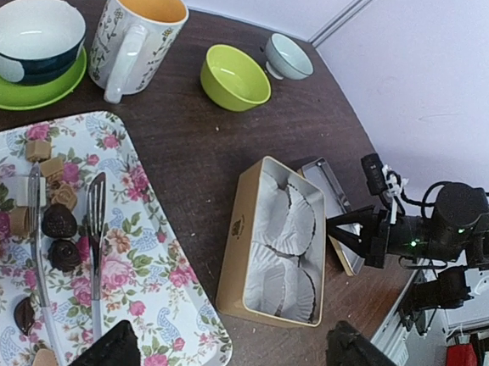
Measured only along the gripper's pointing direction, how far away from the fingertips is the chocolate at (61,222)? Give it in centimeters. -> 11.6 cm.
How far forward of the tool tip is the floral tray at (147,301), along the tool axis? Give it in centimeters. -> 11.8 cm.
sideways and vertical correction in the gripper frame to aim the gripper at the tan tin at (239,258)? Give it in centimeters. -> Right 0.6 cm; down 9.8 cm.
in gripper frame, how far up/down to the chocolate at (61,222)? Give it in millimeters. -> Down 25 mm.
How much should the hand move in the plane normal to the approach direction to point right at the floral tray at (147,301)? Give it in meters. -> Left 0.081 m; down 0.110 m.
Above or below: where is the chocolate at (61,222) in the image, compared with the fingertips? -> Above.
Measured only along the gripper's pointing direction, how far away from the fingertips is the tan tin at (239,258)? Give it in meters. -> 0.172 m.
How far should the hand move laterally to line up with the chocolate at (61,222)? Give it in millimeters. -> Left 144 mm.
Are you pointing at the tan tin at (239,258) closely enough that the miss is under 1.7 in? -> No.
